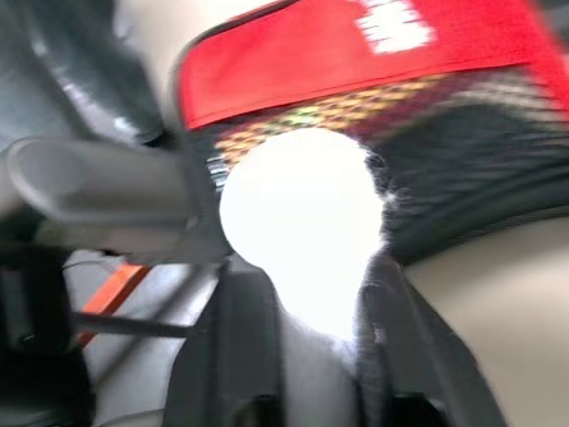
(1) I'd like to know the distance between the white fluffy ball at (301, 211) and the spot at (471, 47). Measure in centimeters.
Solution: 11.0 cm
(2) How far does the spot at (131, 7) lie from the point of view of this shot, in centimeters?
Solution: 25.4 cm, roughly.
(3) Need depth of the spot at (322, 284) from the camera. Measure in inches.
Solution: The depth is 3.0 in.
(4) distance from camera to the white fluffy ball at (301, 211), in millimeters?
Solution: Approximately 82 mm.
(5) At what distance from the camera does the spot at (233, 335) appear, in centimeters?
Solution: Maybe 6.4 cm.
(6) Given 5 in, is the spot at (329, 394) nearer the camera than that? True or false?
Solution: true
